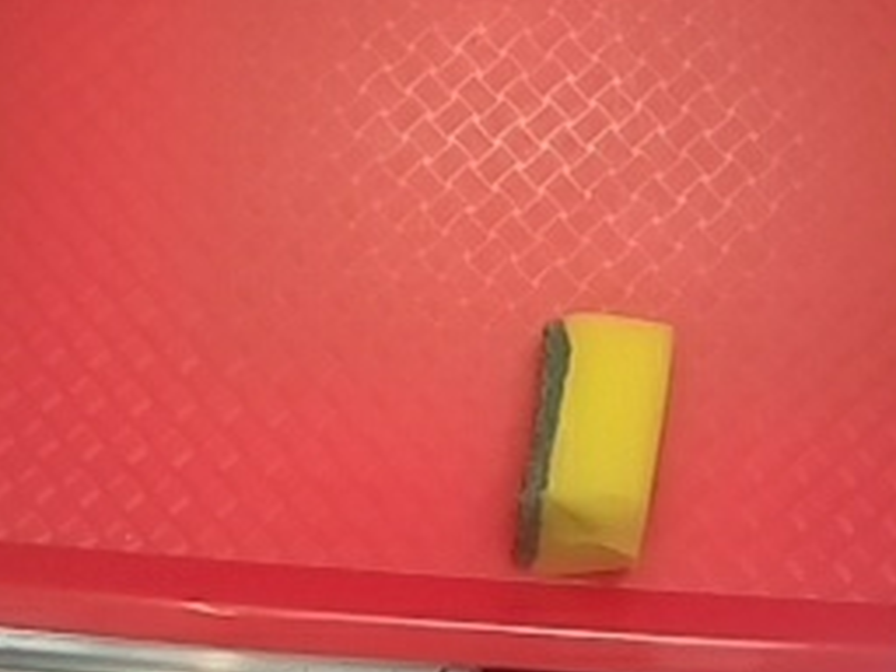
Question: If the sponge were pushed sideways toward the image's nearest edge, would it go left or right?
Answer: right

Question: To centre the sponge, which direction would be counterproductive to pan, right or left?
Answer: left

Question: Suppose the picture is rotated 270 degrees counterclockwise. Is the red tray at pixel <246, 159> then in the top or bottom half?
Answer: top

